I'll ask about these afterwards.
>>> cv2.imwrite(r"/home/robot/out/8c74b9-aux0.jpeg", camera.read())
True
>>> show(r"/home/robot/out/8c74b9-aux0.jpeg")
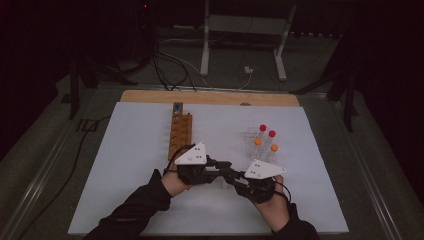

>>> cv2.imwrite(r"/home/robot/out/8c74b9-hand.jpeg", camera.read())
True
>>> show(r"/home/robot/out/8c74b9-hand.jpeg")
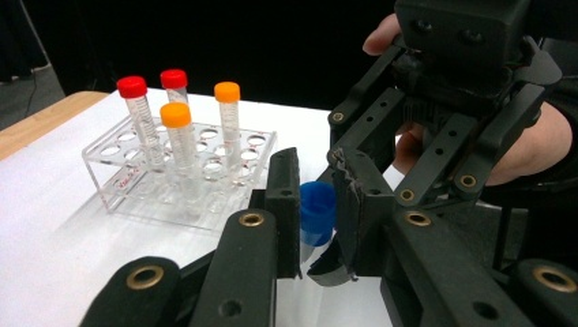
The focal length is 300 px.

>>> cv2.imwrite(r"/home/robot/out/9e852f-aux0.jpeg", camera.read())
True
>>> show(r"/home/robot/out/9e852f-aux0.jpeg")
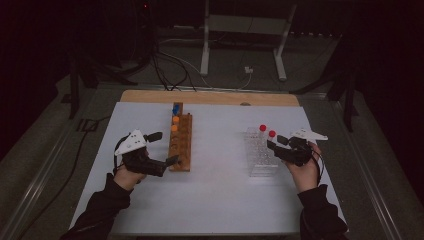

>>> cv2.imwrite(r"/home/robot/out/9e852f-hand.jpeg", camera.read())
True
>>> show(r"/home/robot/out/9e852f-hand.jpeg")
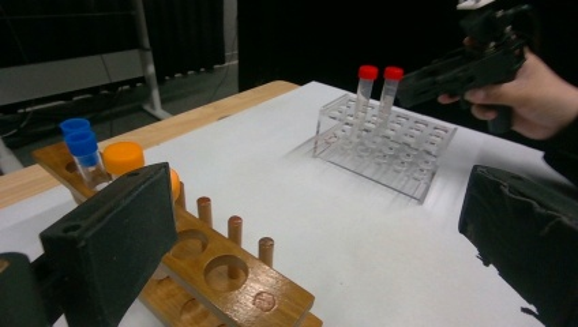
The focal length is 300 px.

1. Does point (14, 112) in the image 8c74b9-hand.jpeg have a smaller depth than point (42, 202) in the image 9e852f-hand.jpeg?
nope
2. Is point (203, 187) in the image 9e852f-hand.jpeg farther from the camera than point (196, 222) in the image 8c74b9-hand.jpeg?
yep
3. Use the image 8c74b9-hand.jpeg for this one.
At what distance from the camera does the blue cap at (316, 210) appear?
4.1 in
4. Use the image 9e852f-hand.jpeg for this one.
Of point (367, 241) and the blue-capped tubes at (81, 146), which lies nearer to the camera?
the blue-capped tubes at (81, 146)
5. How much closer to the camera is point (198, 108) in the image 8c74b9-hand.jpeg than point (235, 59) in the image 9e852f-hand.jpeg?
93.4 in
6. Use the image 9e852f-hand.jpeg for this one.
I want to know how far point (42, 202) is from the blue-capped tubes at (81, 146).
7.1 in
